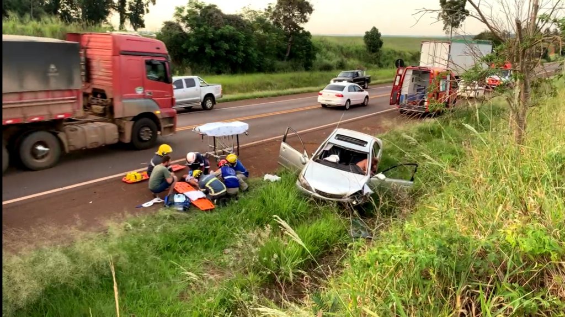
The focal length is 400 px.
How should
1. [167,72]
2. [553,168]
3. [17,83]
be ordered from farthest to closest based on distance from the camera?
[167,72] > [17,83] > [553,168]

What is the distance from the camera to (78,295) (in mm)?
4727

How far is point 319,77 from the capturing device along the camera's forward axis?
3869 cm

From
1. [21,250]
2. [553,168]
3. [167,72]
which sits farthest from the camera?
[167,72]

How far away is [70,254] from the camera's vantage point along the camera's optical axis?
534 centimetres

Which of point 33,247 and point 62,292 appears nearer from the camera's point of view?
point 62,292

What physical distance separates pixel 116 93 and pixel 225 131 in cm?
341

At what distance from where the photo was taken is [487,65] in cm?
653

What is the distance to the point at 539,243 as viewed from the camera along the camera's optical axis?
307 centimetres

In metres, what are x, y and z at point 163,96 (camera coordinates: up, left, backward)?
(1.82, 3.51, -11.76)

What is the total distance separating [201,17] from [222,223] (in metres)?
28.7

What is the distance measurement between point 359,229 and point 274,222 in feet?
4.80

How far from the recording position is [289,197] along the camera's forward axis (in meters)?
7.53

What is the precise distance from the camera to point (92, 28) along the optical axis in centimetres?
2438

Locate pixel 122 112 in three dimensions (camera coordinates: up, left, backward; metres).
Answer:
(1.22, 4.28, -10.70)

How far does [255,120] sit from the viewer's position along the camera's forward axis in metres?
16.7

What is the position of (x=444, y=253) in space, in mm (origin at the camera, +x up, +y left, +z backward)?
(-766, -1308, -3225)

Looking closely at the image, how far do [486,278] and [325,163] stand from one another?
17.2ft

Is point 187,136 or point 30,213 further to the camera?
point 187,136

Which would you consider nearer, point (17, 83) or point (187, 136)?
point (17, 83)

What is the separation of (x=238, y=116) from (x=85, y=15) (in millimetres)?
28517

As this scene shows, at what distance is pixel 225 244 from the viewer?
20.6 feet

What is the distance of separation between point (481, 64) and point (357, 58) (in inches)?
1951
